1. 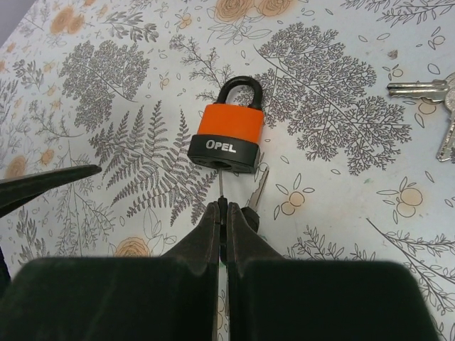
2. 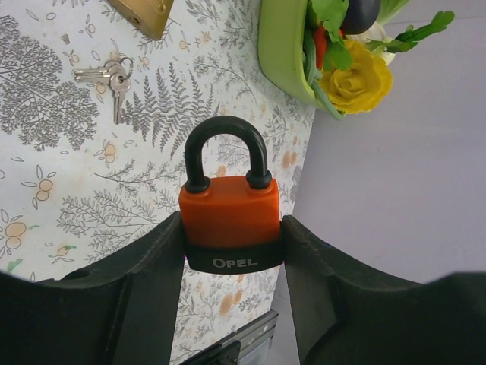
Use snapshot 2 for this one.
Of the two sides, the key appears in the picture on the left.
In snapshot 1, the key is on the right.
